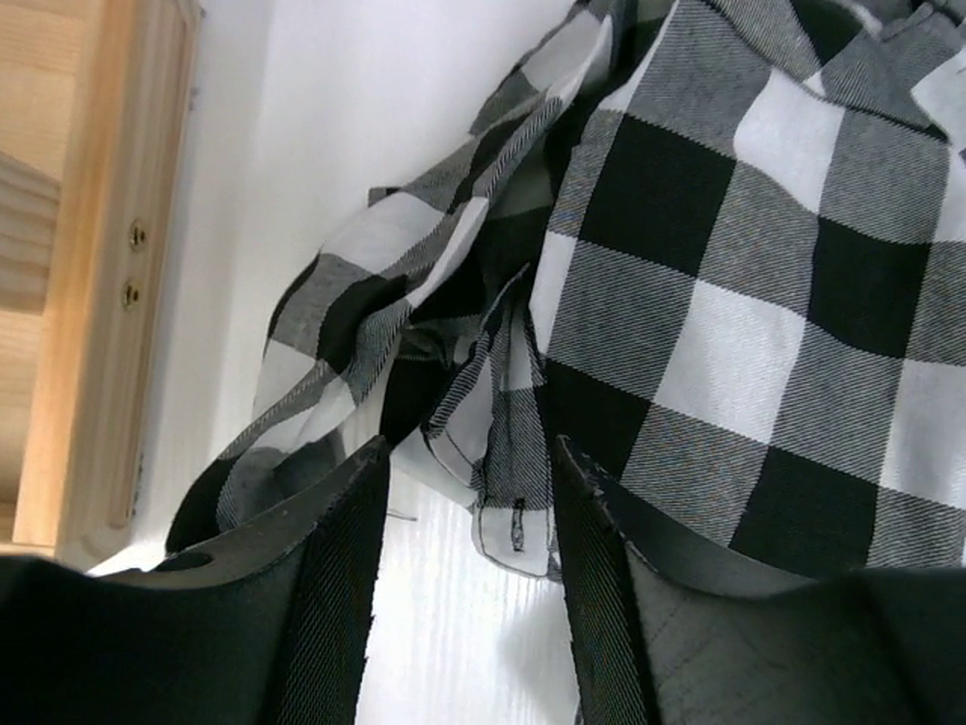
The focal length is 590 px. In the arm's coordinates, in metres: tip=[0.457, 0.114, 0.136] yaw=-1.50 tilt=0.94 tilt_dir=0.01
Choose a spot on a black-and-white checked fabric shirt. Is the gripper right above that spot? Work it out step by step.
Black-and-white checked fabric shirt: pixel (725, 302)
Spot straight below the gripper: (457, 437)
Gap right in the image ≈ 0.074 m
Gap up in the image ≈ 0.041 m
Image right, in the arm's axes = (cos(yaw), sin(yaw)) = (cos(-1.50), sin(-1.50)) = (0.071, -0.997)
Image up, in the arm's axes = (-sin(yaw), cos(yaw)) = (0.997, 0.071)
Move = gap right × image right + gap up × image up = 0.074 × (0.071, -0.997) + 0.041 × (0.997, 0.071) = (0.046, -0.071) m
New position = tip + move = (0.457, 0.114) + (0.046, -0.071) = (0.503, 0.043) m
Length of the move = √(0.046² + (-0.071)²) = 0.085 m
Lined up (within 0.02 m)? 0.085 ≥ 0.02, so no
